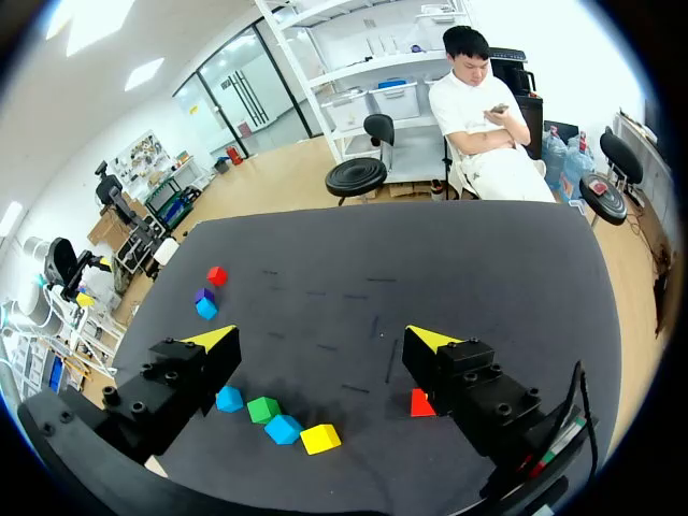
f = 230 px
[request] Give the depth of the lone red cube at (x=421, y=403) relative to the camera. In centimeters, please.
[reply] 18.7 cm
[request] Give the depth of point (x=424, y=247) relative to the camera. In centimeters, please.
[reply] 33.6 cm
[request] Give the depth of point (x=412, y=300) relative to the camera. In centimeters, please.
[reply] 28.7 cm
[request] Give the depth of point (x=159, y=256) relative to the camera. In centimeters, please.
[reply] 209.6 cm
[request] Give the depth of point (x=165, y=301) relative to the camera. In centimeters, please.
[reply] 52.4 cm
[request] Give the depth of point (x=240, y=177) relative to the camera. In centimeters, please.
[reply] 349.3 cm
